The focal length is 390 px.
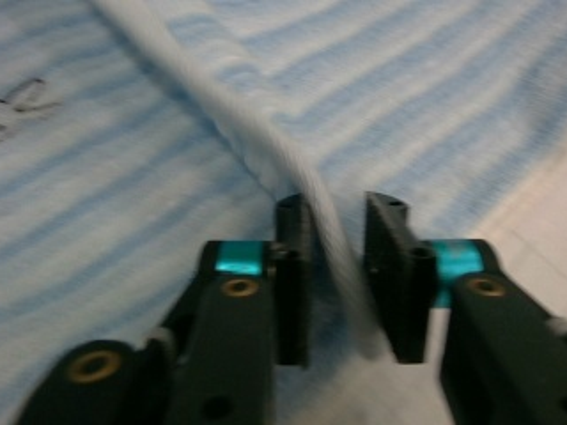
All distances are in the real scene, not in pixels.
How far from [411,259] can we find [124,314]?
2.80 inches

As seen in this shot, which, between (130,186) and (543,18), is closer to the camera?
(130,186)

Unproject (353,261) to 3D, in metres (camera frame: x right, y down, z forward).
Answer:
(0.017, 0.012, 0.091)

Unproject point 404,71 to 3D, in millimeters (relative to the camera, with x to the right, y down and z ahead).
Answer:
(49, -57, 153)

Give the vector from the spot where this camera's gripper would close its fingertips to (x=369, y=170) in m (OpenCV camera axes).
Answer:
(0.016, -0.022, 0.016)

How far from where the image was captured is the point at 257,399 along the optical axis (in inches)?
1.74

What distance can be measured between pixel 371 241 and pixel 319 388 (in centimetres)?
4.0

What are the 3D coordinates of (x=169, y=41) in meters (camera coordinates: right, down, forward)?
(-0.037, -0.055, 0.125)

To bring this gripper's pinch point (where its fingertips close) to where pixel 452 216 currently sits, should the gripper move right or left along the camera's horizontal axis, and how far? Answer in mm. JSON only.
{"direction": "right", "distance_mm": 43}

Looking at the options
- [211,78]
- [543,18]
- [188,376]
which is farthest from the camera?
[543,18]

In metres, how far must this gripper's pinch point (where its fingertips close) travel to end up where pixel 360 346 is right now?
0.03

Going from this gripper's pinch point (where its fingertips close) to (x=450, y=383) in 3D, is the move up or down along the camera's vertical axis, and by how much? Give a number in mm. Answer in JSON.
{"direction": "down", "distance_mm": 21}

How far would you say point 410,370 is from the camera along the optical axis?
0.10 metres

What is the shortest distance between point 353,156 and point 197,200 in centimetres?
5.3

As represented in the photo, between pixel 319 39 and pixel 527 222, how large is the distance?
0.10 m

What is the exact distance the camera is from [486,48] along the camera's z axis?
0.17m

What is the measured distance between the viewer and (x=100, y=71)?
0.438ft

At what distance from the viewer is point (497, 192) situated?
131 mm

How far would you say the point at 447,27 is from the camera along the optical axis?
16.8 cm

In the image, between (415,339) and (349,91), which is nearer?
(415,339)

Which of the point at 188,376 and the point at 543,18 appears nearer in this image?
the point at 188,376

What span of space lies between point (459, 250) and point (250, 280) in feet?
0.13

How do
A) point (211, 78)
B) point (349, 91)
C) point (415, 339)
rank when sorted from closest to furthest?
point (415, 339) → point (211, 78) → point (349, 91)

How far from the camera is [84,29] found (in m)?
0.14

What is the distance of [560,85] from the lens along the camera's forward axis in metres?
0.15

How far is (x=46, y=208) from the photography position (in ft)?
0.36

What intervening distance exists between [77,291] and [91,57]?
84 mm
